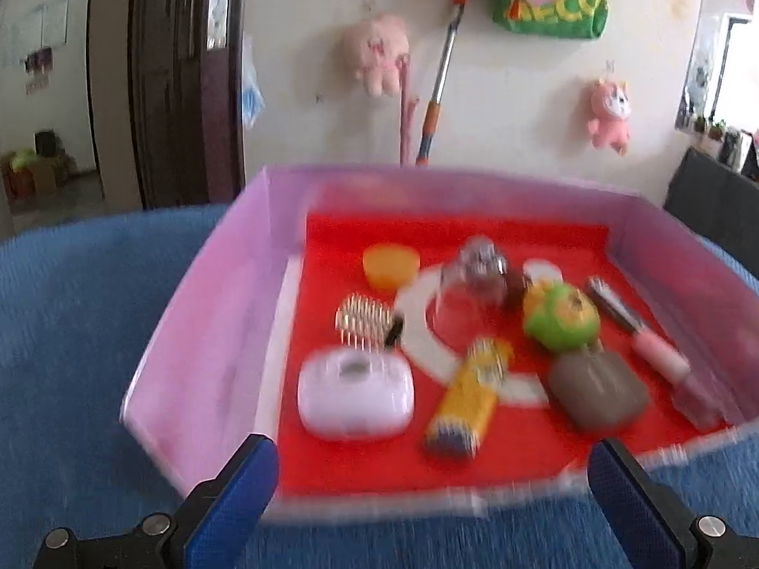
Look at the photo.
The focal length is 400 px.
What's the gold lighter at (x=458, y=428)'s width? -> 2.3 centimeters
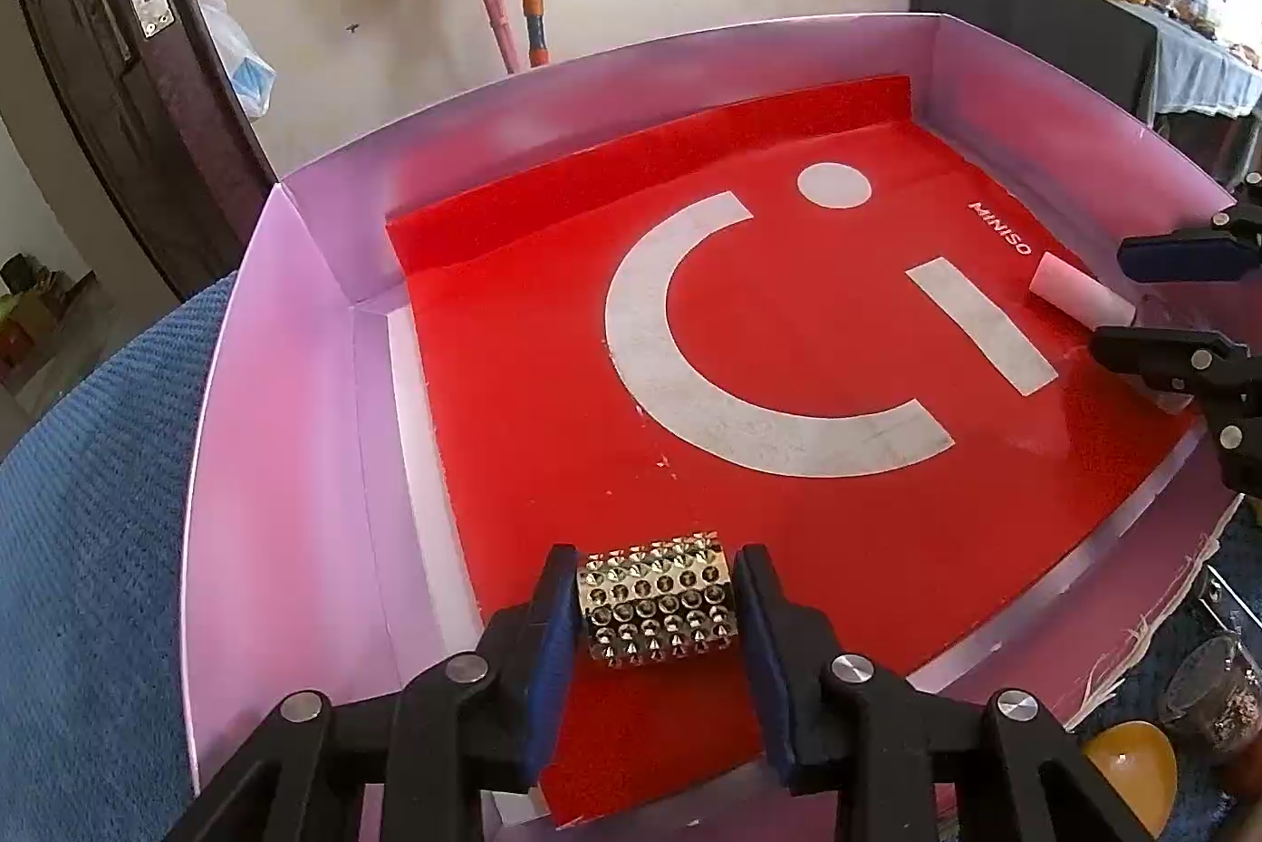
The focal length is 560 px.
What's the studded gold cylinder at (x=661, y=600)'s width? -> 2.9 centimeters
